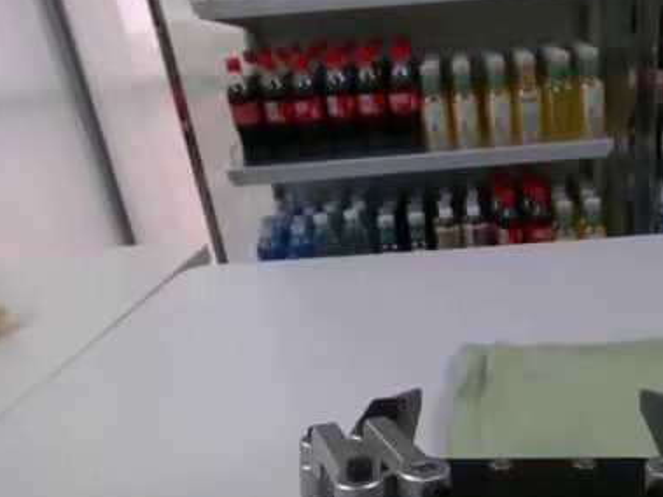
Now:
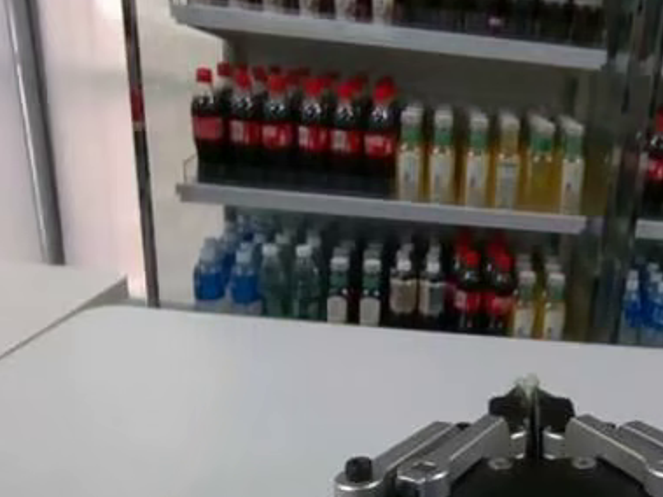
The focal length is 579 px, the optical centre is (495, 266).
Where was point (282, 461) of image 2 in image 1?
[364, 353]
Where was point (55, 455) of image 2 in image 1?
[193, 370]
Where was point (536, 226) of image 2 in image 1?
[565, 155]
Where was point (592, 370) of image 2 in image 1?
[616, 258]
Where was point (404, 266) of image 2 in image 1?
[446, 214]
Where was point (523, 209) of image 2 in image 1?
[550, 140]
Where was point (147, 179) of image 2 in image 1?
[202, 173]
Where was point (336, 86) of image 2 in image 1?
[355, 53]
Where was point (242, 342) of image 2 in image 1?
[315, 277]
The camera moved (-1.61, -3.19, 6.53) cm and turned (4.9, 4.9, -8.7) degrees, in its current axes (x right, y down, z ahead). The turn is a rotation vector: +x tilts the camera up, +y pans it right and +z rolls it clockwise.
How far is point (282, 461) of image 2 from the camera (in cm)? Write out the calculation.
In image 1: (364, 353)
Lens distortion: small
Without the rotation = (364, 353) rotated by (-4.9, -4.9, 8.7) degrees = (292, 381)
Parallax in y = 381 - 461 = -80 px
Pixels from centre = 381 - 266 = 115 px
Depth = (focal length * move down - pixels from centre * move ahead) / parallax = (579 * (-3.19) - 115 * 6.53) / (-80) = (-1847.01 - 750.95) / (-80) = -2597.96 / (-80) = 32.5 cm
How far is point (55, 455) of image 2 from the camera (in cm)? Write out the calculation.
In image 1: (193, 370)
Lens distortion: small
Without the rotation = (193, 370) rotated by (-4.9, -4.9, 8.7) degrees = (104, 374)
Parallax in y = 374 - 455 = -81 px
Pixels from centre = 374 - 266 = 108 px
Depth = (focal length * move down - pixels from centre * move ahead) / parallax = (579 * (-3.19) - 108 * 6.53) / (-81) = (-1847.01 - 705.24) / (-81) = -2552.25 / (-81) = 31.5 cm
